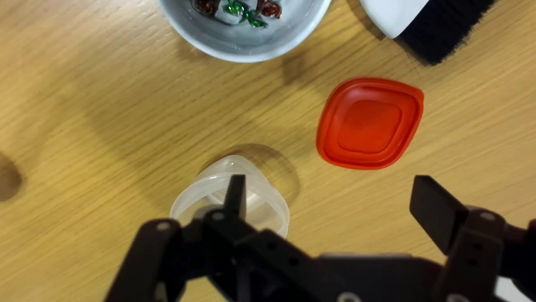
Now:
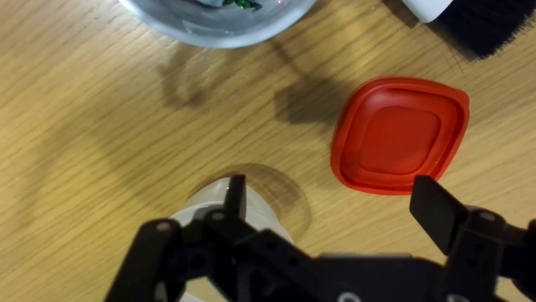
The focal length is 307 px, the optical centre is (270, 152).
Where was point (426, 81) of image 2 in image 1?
[391, 81]
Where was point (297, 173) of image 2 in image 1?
[290, 151]
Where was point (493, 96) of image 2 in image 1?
[442, 93]
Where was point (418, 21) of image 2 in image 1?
[385, 36]
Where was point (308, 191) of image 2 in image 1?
[298, 166]
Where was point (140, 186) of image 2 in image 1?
[161, 161]
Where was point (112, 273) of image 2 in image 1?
[132, 235]
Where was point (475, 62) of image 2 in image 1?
[428, 67]
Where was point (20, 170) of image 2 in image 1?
[61, 147]
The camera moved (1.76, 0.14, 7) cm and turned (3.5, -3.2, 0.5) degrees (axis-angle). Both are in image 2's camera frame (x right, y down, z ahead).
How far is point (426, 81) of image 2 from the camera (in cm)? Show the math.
In image 1: (391, 81)
Lens distortion: small
Without the rotation = (391, 81) rotated by (-3.5, 3.2, -0.5) degrees = (409, 98)
Shift in x = 409 - 426 = -17 px
Pixels from centre = 409 - 270 = 139 px
Depth = (focal length * move right - pixels from centre * move ahead) / shift = (307 * 1.76 - 139 * 7) / (-17) = (540.32 - 973) / (-17) = -432.68 / (-17) = 25.5 cm
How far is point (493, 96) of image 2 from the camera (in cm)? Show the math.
In image 1: (442, 93)
Lens distortion: small
Without the rotation = (442, 93) rotated by (-3.5, 3.2, -0.5) degrees = (463, 109)
Shift in x = 463 - 493 = -30 px
Pixels from centre = 463 - 270 = 193 px
Depth = (focal length * move right - pixels from centre * move ahead) / shift = (307 * 1.76 - 193 * 7) / (-30) = (540.32 - 1351) / (-30) = -810.68 / (-30) = 27.0 cm
